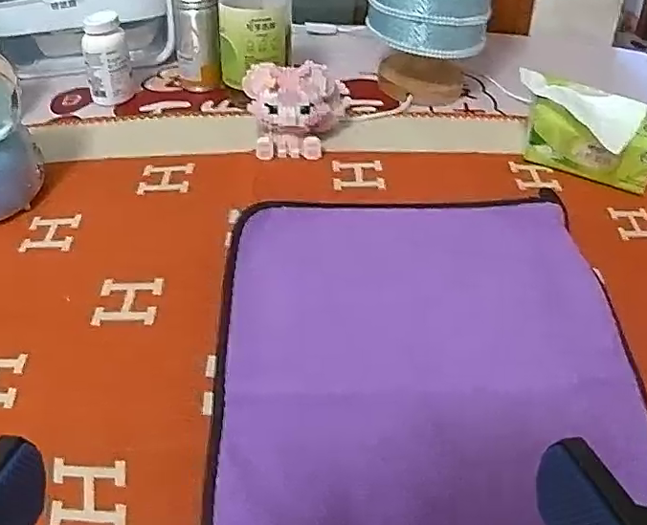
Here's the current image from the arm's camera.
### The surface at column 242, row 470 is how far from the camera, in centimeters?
32.0 cm

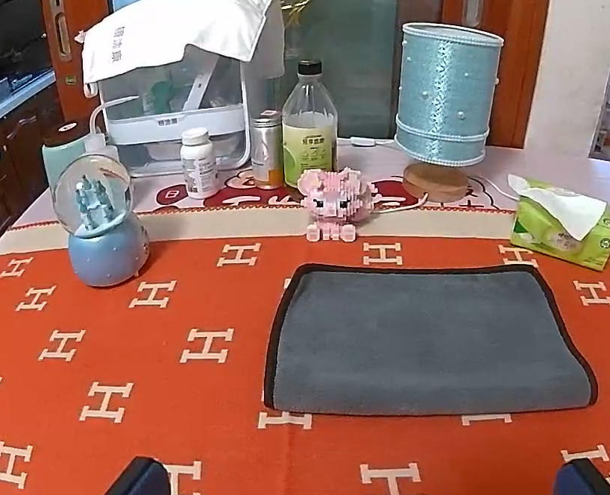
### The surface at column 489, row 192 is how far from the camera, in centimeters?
68.0 cm

